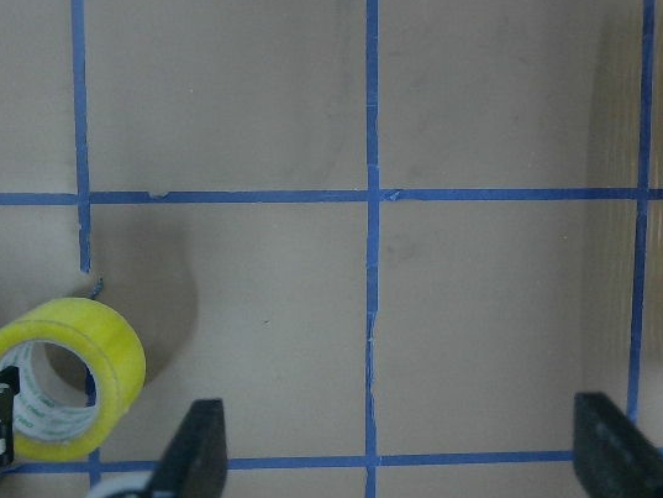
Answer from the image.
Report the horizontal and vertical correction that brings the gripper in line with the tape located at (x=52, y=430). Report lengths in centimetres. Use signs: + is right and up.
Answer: [-25.0, -14.9]
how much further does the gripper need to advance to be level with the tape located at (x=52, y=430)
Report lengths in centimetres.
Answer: 27.0
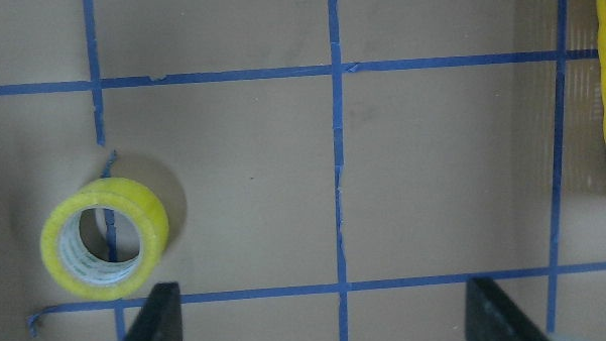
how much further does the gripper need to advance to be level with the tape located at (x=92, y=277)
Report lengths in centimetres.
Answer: 28.6
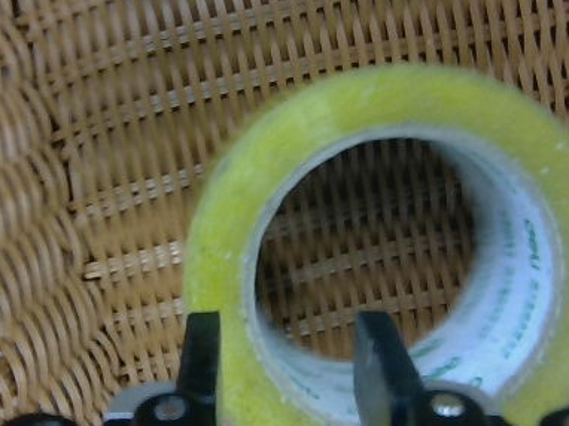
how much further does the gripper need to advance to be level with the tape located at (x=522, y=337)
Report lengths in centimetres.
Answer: 2.8
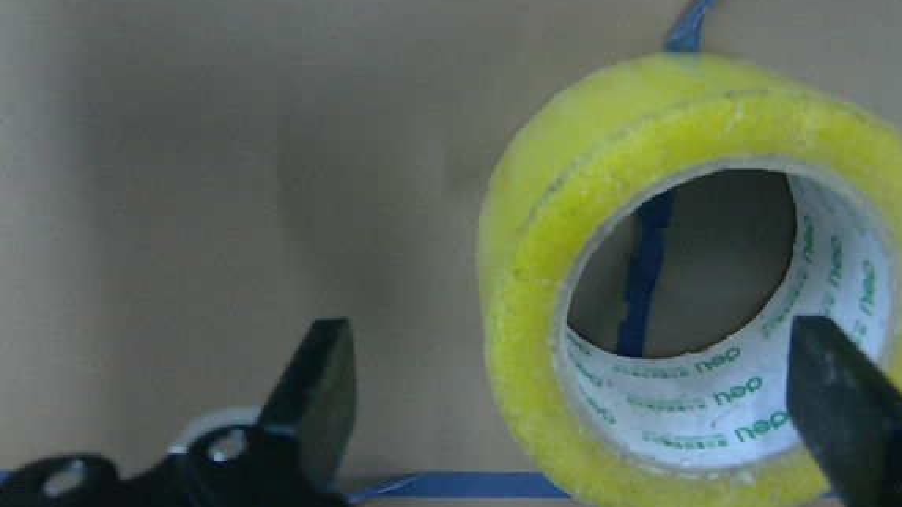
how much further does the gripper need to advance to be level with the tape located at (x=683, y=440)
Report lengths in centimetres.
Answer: 2.2
